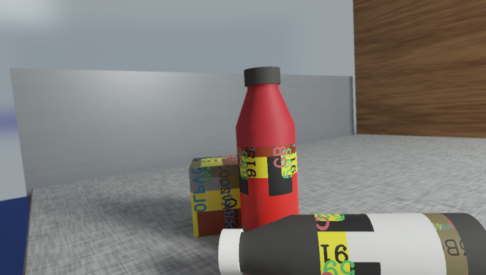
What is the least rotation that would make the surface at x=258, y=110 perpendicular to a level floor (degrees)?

22°

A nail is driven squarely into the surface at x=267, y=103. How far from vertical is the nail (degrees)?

68°

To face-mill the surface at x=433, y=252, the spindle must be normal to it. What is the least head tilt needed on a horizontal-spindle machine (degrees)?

28°

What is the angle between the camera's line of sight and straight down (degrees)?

85°

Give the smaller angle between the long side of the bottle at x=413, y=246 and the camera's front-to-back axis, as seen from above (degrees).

82°

